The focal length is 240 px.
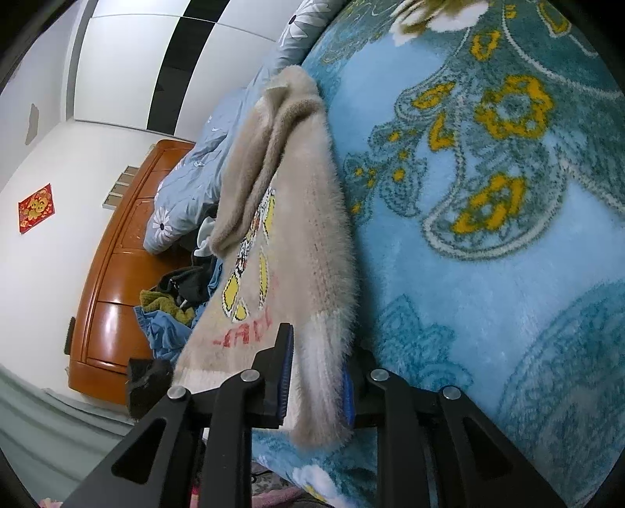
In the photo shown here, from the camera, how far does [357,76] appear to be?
0.16m

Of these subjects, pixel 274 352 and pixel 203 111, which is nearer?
pixel 274 352

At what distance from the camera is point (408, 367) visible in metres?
0.09

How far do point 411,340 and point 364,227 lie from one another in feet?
0.22

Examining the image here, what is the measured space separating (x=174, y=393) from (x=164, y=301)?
637mm

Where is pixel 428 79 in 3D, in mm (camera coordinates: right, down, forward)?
(64, -104, 89)

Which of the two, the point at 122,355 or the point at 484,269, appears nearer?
the point at 484,269

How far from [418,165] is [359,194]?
0.146 ft

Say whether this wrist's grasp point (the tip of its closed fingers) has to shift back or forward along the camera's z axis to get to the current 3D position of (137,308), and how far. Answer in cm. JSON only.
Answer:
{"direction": "forward", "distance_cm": 42.9}

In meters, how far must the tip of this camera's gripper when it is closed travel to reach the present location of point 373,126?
0.14

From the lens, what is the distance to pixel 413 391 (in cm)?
7.3

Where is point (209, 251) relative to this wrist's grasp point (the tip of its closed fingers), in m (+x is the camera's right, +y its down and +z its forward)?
(-0.305, -0.090, 0.551)

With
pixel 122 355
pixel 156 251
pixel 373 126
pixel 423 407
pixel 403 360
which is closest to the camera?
pixel 423 407

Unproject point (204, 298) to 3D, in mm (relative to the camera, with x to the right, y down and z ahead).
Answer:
(-299, 82, 629)

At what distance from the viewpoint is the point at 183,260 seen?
1.03m

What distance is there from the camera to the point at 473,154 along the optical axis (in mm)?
73

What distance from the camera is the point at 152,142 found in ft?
4.64

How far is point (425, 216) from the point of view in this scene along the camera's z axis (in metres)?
0.09

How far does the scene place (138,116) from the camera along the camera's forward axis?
4.252ft

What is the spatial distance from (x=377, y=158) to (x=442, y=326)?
0.330ft

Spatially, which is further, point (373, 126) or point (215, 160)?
point (215, 160)

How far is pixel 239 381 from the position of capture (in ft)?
0.25

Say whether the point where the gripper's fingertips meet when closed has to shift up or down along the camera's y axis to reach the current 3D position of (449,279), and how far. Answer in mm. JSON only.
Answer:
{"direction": "up", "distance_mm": 33}

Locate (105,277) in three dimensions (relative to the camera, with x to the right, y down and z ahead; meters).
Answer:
(-0.940, 0.035, 0.809)

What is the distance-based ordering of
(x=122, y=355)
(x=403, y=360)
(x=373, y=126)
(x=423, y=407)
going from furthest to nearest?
1. (x=122, y=355)
2. (x=373, y=126)
3. (x=403, y=360)
4. (x=423, y=407)

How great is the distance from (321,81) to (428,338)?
0.32 metres

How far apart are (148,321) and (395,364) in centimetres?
68.3
